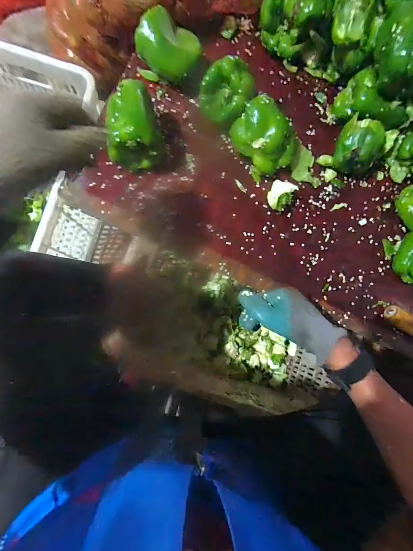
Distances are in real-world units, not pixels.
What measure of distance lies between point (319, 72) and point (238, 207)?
1.031 feet

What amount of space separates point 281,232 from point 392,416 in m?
0.31

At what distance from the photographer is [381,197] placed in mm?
486

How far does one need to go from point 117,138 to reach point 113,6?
0.968 ft

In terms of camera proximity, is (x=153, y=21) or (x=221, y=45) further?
(x=221, y=45)

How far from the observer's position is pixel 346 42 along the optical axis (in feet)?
1.41

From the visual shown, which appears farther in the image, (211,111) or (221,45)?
(221,45)

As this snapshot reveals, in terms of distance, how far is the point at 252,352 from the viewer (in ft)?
2.44

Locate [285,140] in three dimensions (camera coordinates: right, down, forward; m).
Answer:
(0.132, -0.224, 0.428)

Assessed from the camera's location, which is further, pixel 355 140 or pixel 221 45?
pixel 221 45

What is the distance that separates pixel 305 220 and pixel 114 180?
0.35 meters

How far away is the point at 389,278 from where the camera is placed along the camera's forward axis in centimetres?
46.8

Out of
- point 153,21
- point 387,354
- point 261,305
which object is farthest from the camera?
point 387,354

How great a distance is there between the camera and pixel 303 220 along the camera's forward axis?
0.47 m

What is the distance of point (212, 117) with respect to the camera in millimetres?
440

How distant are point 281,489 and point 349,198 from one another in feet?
1.64

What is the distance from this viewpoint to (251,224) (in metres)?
0.46

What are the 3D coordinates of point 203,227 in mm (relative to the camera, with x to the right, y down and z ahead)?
(-6, -85, 451)

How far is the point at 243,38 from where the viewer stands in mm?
500

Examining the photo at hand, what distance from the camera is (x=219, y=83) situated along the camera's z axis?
0.41 metres

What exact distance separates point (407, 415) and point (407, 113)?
1.544 feet

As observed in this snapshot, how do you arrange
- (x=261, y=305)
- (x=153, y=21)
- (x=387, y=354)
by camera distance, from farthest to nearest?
(x=387, y=354) > (x=153, y=21) > (x=261, y=305)

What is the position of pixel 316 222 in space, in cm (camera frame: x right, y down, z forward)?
(20.1, -9.7, 47.0)
